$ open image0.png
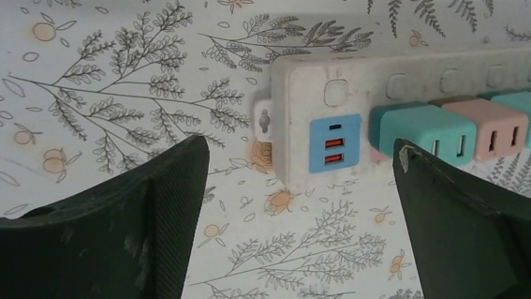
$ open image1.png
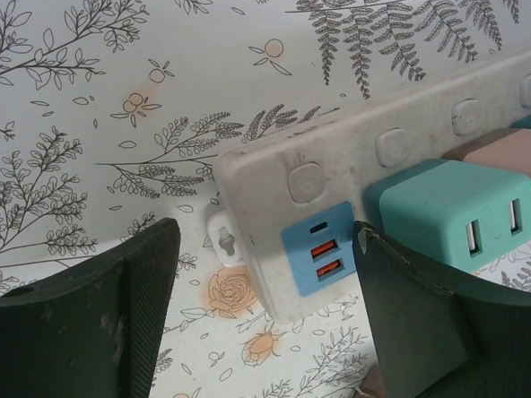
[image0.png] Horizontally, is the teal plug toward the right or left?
Right.
